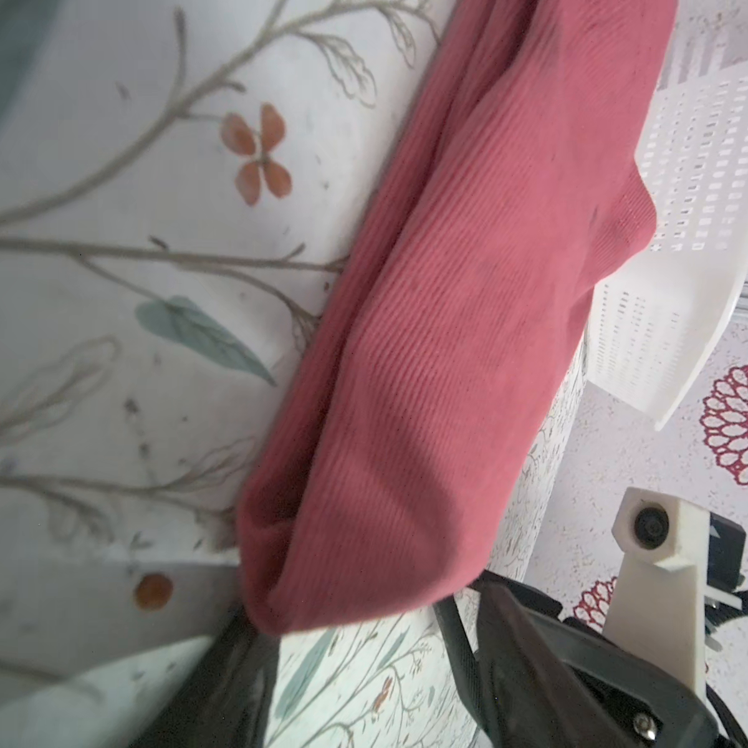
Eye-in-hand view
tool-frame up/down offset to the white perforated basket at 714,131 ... 9.9 centimetres up
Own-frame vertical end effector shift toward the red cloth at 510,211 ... Up
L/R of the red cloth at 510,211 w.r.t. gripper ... Right
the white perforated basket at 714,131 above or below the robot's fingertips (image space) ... Above
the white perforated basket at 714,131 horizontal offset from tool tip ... 28.2 centimetres to the right
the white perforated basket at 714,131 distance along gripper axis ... 33.0 centimetres
